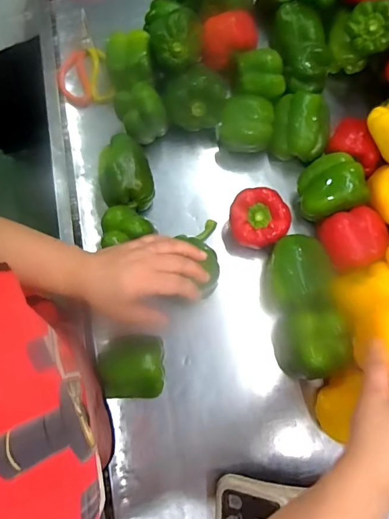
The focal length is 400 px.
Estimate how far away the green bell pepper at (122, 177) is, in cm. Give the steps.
Edges: (125, 133), (125, 206)
Real size: about 10.9 cm
Size in the image = 206 - 133 = 73 px
Depth = focal length * real size / size in the image = 400 * 10.9 / 73 = 59.7 cm
